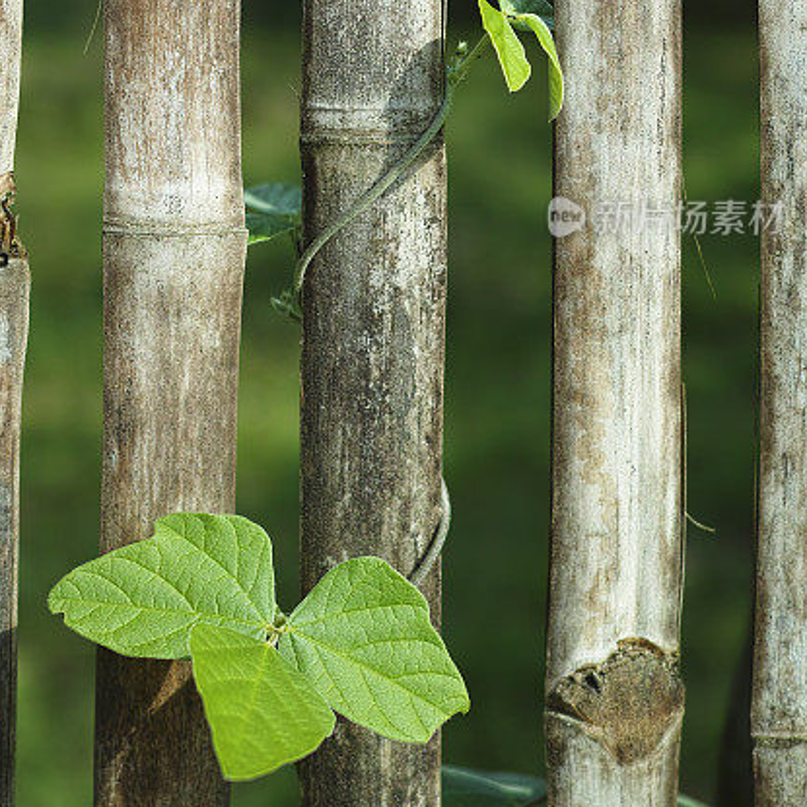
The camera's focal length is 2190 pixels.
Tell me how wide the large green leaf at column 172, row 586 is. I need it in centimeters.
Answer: Around 3.9 cm
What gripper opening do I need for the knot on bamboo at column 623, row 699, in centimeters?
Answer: Around 4.1 cm
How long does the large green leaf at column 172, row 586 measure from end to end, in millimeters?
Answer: Around 63 mm
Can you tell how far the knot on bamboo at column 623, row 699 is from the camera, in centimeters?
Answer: Around 66.3 cm
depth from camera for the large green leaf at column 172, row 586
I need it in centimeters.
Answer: Around 62.4 cm
